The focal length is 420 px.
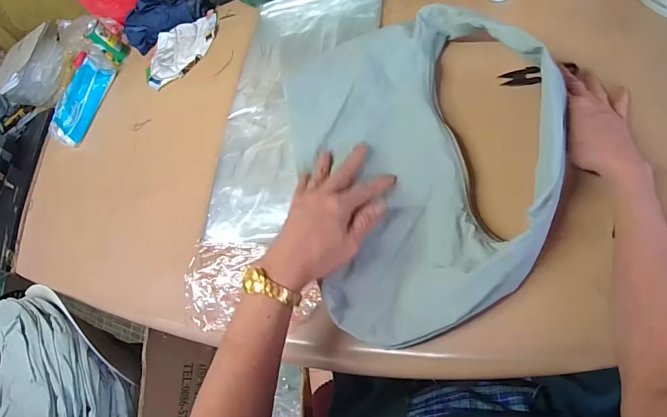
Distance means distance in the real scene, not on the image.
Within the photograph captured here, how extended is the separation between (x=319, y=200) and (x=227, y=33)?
0.48m

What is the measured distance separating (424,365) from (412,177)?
203mm

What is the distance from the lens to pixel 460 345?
0.39 metres

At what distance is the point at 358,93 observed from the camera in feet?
1.61

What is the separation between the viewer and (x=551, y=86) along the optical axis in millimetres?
356

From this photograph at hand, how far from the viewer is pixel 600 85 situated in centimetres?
39.8

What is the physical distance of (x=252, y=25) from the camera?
2.302 feet

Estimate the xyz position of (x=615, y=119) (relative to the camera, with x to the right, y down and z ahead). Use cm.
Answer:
(27.3, -8.5, 33.8)

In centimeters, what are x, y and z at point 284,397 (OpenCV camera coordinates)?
(-11.1, 38.0, 79.2)

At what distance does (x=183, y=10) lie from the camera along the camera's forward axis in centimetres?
75.0

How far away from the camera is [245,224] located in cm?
53.8

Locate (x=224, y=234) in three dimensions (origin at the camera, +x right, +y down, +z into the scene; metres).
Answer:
(-0.144, 0.035, 0.542)

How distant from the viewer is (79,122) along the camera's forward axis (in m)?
0.82

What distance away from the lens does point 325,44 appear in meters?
0.60
